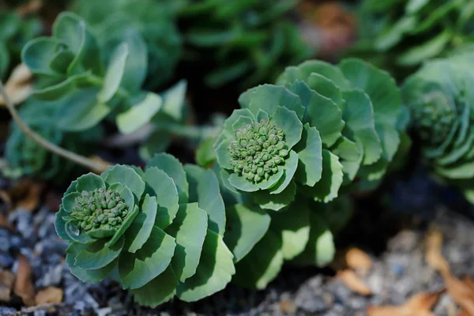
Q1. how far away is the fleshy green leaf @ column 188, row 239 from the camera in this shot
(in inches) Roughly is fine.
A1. About 11 inches

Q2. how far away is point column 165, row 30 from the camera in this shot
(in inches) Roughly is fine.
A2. About 15 inches

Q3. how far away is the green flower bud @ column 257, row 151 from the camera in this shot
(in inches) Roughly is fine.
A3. About 11 inches

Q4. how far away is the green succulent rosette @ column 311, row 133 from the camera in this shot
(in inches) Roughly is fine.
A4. About 11 inches

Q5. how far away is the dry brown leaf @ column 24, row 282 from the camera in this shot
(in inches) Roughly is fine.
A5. About 12 inches

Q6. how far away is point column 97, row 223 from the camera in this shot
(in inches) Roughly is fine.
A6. About 10 inches

